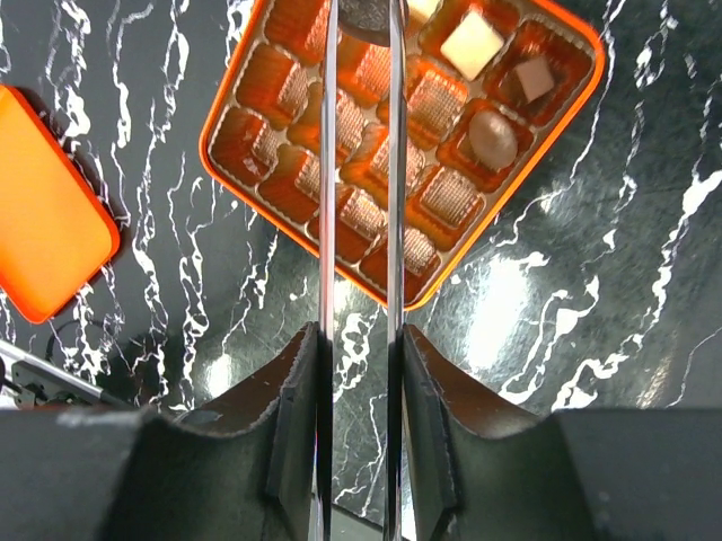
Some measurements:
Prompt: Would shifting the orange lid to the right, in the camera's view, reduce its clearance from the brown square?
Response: yes

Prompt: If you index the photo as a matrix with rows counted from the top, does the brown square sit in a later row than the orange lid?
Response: no

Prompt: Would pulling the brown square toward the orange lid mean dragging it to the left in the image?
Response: yes

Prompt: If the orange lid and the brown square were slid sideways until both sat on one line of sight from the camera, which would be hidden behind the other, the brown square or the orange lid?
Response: the orange lid

